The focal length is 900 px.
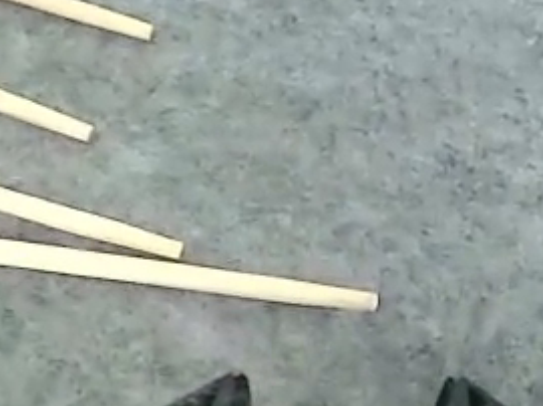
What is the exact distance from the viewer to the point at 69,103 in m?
0.230

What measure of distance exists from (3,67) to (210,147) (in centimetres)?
5.6

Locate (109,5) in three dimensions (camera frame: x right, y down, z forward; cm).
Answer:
(-4.4, -5.3, 25.2)

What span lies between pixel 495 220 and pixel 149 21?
0.351 feet

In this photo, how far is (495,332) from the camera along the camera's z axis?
21.0 centimetres

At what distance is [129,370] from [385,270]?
0.064 m

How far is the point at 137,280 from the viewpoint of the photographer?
20.1 cm

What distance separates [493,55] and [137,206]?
11.5 centimetres

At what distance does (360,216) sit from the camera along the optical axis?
0.732ft

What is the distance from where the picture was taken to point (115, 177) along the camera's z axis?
220 millimetres

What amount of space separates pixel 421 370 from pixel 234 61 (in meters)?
0.098

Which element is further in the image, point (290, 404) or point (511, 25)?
point (511, 25)

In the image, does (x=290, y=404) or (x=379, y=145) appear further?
(x=379, y=145)

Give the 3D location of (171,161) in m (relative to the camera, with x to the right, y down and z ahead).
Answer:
(-0.024, -0.010, 0.225)

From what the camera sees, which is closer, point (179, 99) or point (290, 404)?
point (290, 404)

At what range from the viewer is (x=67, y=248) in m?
0.203

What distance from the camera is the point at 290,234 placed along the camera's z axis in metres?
0.217

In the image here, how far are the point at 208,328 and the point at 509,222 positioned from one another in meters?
0.083

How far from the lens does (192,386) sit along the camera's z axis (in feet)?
0.631

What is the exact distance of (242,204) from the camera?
0.723 feet

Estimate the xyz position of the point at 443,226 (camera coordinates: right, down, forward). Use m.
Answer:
(0.043, 0.006, 0.225)
